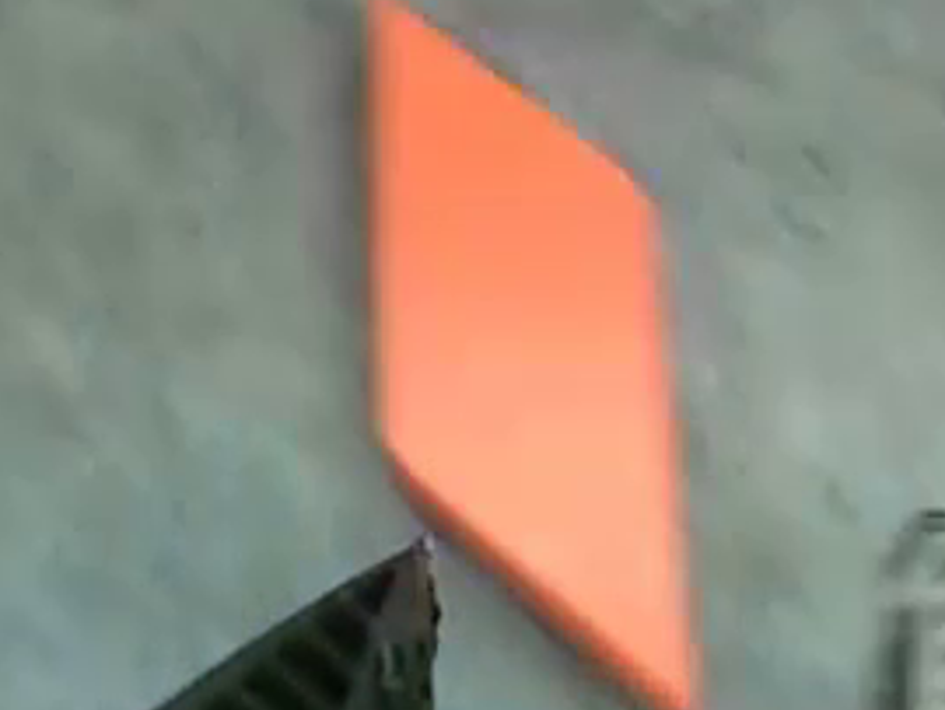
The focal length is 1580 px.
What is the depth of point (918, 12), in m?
0.167
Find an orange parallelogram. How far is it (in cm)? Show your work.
Position in the image: (523, 351)
Edges: (369, 373), (669, 348)
Apparent size = sqrt((669 - 369)**2 + (373 - 348)**2) = 301 px
Physical size ~ 2.8 cm
Depth = focal length * physical size / apparent size = 1580 * 2.8 / 301 = 14.7 cm
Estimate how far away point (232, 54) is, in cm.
16.9
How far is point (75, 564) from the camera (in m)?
0.149
